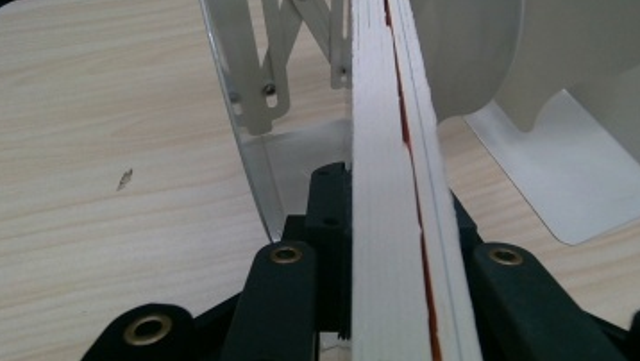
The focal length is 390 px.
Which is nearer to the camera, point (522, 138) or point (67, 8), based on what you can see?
point (522, 138)

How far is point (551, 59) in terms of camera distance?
19.5cm

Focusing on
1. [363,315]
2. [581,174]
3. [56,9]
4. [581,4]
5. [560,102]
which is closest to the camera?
[363,315]

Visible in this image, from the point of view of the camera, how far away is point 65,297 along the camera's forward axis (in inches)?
7.96

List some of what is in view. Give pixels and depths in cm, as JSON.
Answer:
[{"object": "thin book", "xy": [403, 231], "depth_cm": 6.9}]

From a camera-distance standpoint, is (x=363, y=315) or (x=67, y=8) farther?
(x=67, y=8)

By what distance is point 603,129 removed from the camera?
0.253 m

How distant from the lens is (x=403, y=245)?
0.067 m

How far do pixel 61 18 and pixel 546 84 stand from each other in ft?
1.225

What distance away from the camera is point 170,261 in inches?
8.33

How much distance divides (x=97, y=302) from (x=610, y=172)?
30.5 centimetres

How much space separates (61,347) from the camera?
0.189m

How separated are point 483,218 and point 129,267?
0.647 ft

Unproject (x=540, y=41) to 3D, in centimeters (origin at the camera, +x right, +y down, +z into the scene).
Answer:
(11.7, -7.3, 19.8)

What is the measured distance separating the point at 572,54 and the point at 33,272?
296 millimetres

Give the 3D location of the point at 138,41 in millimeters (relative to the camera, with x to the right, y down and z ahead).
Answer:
(-145, -111, 316)

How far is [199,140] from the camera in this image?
257mm

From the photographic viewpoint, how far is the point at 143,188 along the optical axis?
0.237 metres
